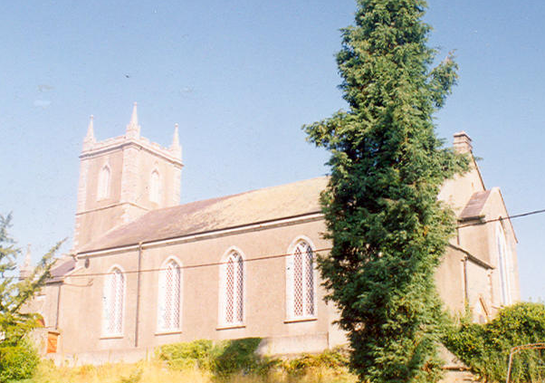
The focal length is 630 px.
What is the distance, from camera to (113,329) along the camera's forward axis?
36.8 metres

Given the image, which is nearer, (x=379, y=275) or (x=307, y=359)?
(x=379, y=275)

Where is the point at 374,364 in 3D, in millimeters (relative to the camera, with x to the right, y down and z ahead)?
(2560, 4344, 15751)

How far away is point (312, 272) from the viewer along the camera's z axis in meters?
29.6

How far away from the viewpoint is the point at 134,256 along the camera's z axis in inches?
1452

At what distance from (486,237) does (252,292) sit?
12.0 metres

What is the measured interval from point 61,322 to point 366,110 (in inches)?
1070

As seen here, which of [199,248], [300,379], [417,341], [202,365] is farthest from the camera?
[199,248]

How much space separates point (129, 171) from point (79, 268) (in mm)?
15737

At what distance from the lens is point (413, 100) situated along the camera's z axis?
16.9 meters

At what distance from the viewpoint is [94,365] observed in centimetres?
3246

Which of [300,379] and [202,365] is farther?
[202,365]

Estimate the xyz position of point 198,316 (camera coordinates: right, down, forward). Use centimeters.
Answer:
(-378, 644, 3299)

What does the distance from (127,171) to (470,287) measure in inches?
1313

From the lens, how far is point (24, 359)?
94.3ft

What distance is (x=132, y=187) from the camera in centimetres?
5299

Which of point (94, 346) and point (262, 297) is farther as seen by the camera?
point (94, 346)

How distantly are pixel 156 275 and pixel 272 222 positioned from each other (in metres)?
8.24

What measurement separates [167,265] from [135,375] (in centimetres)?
958

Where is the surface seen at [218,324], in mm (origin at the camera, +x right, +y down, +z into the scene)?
(-2680, 6679, 32031)

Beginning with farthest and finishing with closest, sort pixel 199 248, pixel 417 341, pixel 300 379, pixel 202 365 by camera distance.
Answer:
pixel 199 248 → pixel 202 365 → pixel 300 379 → pixel 417 341

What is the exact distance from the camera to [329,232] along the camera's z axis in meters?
19.7

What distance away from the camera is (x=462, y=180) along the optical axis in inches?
1271
